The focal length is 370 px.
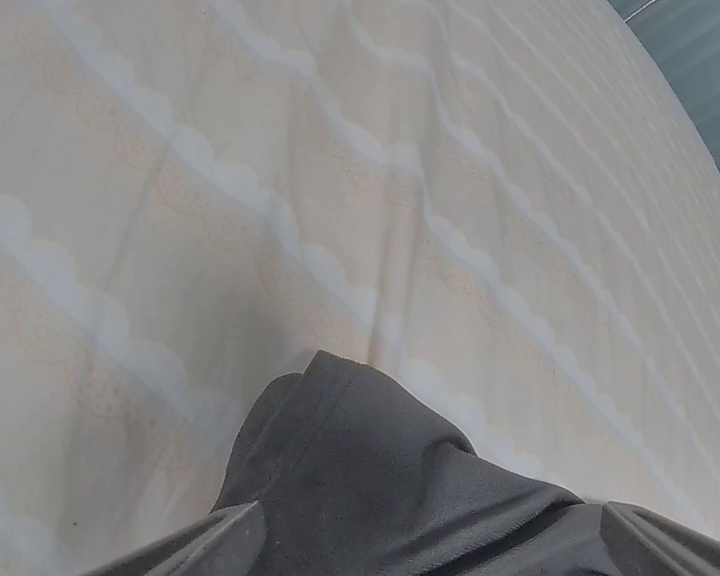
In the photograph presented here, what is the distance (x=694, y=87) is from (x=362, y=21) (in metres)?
1.452

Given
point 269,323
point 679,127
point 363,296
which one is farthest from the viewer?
point 679,127

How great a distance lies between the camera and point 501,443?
0.171 m

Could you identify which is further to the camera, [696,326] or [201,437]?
[696,326]

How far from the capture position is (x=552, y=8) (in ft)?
1.420

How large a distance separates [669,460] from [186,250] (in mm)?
401

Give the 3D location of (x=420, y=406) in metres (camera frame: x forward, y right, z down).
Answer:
(0.152, 0.025, 0.051)

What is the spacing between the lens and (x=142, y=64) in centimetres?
15.4

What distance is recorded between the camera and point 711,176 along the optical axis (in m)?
0.671

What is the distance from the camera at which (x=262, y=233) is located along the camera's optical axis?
0.155m

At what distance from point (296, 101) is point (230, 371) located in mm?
134

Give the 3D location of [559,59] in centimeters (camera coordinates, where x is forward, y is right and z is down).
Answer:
(36.2, 22.3, -28.1)

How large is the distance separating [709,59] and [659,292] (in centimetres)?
128.3

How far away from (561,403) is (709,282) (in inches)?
18.45

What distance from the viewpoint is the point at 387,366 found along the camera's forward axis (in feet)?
0.515

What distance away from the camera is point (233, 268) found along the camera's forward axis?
146 millimetres

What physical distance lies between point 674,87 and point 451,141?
1.432 metres

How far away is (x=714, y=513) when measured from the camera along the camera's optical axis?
26.6cm

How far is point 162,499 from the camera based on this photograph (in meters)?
0.108

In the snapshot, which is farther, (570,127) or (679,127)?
(679,127)

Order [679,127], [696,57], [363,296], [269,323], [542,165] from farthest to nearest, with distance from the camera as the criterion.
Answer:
1. [696,57]
2. [679,127]
3. [542,165]
4. [363,296]
5. [269,323]

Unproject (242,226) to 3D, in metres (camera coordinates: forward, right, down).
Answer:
(0.153, -0.049, -0.026)

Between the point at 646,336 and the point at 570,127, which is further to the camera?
the point at 570,127
